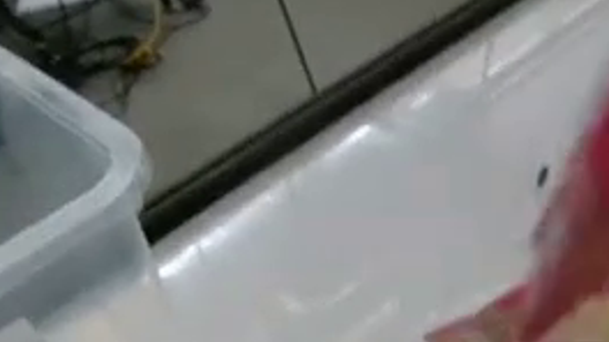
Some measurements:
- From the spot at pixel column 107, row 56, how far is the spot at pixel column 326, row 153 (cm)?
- 255.0 cm
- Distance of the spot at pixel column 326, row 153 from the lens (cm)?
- 52.4 cm
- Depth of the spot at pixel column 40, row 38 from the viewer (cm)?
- 302.0 cm
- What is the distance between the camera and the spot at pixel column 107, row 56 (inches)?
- 115.6 in
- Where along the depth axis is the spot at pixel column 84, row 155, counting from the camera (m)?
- 0.307 m
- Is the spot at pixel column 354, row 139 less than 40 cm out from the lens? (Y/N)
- N
